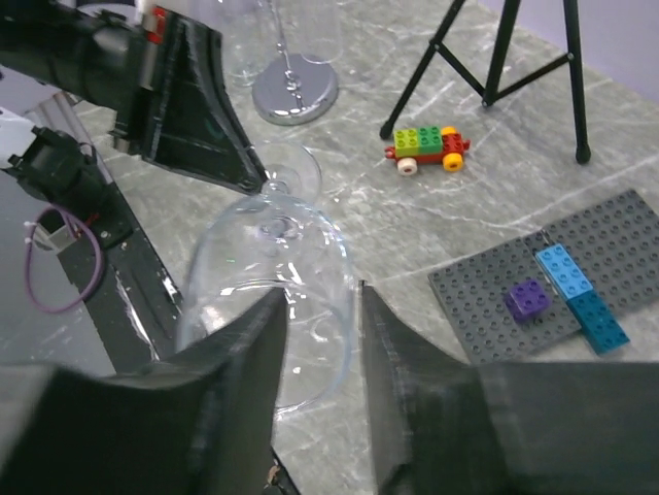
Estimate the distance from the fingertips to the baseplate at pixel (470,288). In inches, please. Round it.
The gap is 15 inches.

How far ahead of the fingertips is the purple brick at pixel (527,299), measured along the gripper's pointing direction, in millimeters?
Looks like 153 millimeters.

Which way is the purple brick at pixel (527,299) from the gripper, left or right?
Right for the purple brick at pixel (527,299).

